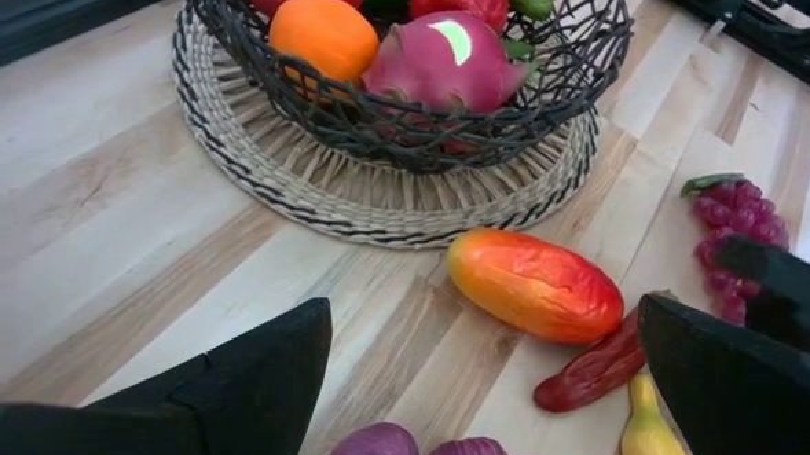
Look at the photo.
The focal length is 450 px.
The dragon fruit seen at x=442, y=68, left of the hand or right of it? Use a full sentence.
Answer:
With the gripper as reference, the dragon fruit seen at x=442, y=68 sits to the left.
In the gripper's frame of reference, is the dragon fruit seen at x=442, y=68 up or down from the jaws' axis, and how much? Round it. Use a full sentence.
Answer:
The TCP, moving up or down in gripper coordinates to center on the dragon fruit seen at x=442, y=68, needs to go 6 centimetres up.
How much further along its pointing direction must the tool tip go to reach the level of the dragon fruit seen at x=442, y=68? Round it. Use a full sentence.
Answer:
The along-axis distance from the fingertips to the dragon fruit seen at x=442, y=68 works out to 20 centimetres.
